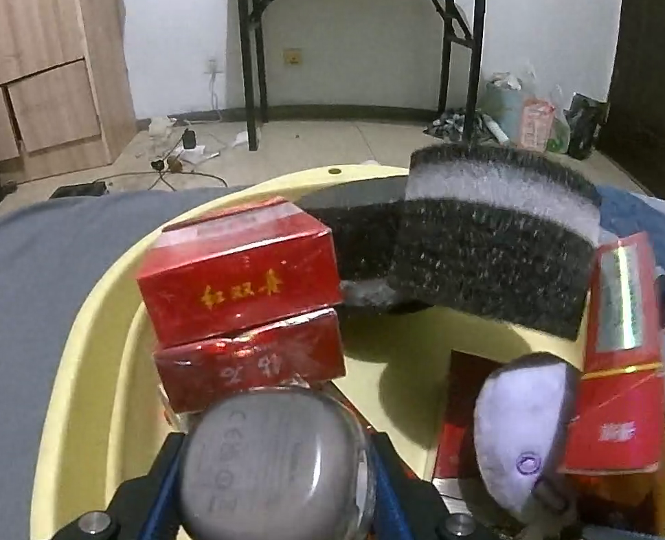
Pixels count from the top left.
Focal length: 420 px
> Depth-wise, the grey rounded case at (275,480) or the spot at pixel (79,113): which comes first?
the grey rounded case at (275,480)
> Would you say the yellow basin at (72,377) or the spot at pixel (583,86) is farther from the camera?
the spot at pixel (583,86)
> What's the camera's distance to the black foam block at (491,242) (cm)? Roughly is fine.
11 cm
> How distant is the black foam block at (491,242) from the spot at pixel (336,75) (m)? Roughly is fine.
1.92 m
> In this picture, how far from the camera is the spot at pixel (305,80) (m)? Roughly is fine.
1.81 m
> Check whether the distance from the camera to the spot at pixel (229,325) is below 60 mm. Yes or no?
no
